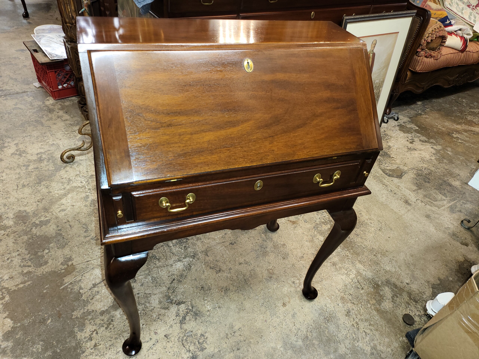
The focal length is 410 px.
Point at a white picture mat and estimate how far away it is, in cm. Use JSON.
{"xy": [396, 53], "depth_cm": 226.4}
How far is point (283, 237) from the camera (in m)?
1.79
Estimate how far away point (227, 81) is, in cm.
108.9
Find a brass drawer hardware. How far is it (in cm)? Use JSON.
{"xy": [167, 205], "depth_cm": 107.5}
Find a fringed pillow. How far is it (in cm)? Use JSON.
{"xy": [433, 40], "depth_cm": 253.6}
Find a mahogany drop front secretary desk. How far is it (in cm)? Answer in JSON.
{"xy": [223, 131], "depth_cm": 107.7}
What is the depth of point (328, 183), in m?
1.23
